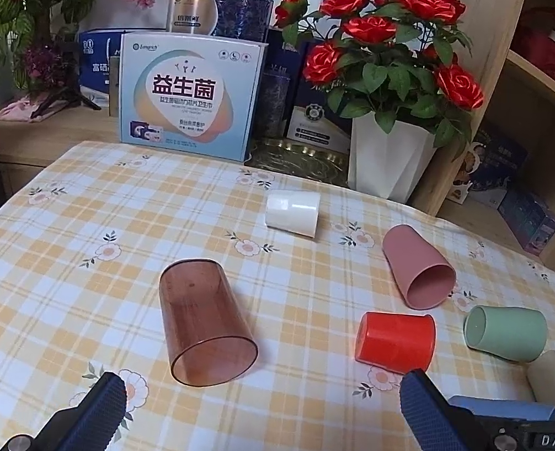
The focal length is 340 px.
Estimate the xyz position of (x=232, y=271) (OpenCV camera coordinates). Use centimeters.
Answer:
(-5.1, 5.3, 38.5)

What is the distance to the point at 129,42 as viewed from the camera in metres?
0.546

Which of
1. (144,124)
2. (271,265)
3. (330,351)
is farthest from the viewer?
(144,124)

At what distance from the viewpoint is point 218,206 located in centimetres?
48.5

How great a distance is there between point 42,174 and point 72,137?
23.6cm

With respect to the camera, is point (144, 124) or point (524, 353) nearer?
point (524, 353)

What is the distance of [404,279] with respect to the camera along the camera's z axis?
1.269 feet

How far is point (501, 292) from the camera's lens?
0.483 m

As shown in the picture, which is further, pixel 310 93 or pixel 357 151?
pixel 310 93

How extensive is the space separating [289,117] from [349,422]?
2.292ft

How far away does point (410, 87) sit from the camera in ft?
1.417

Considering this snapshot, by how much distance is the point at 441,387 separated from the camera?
309mm

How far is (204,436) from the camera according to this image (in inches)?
8.85

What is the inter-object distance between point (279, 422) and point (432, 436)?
0.670ft

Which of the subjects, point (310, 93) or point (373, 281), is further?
point (310, 93)

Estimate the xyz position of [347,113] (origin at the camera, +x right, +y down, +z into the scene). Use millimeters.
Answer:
(111, -179, 513)

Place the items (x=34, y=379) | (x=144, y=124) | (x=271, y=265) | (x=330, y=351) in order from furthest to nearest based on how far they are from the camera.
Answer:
(x=144, y=124) → (x=271, y=265) → (x=330, y=351) → (x=34, y=379)

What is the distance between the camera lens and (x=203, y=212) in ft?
1.524

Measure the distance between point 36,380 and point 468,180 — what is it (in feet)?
2.987

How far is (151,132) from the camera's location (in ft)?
2.152

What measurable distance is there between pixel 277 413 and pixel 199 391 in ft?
0.226

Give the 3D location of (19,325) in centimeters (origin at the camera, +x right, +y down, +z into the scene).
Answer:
(-25.8, 9.0, 25.6)

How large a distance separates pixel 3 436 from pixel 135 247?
0.263m
